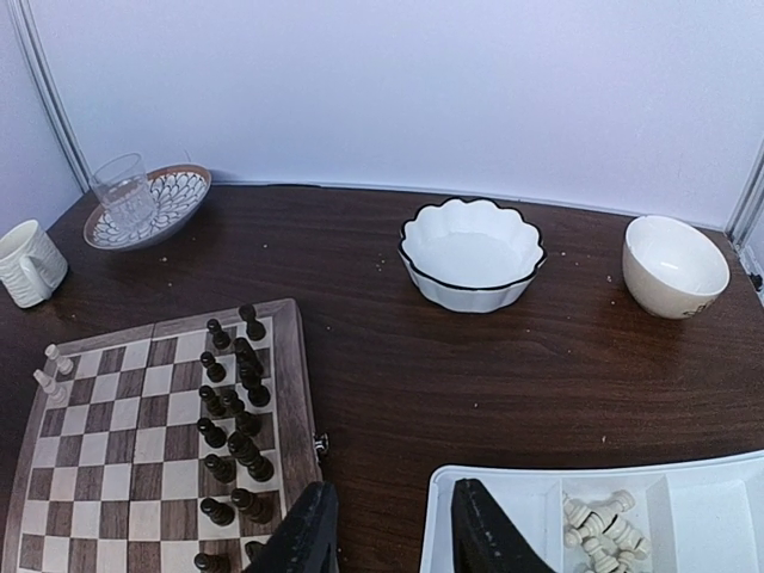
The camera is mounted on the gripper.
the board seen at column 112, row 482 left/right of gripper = left
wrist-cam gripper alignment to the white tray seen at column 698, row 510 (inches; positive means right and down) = [9.1, 6.0]
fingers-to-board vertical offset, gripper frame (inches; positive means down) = 5.7
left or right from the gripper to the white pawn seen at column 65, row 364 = left
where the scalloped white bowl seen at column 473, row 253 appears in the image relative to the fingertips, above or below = above
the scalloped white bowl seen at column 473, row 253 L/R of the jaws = right
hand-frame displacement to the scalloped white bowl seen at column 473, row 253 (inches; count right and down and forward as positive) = [3.4, 2.0, 13.0]
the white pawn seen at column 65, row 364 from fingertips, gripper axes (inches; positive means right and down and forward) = [-12.4, 4.2, 7.1]
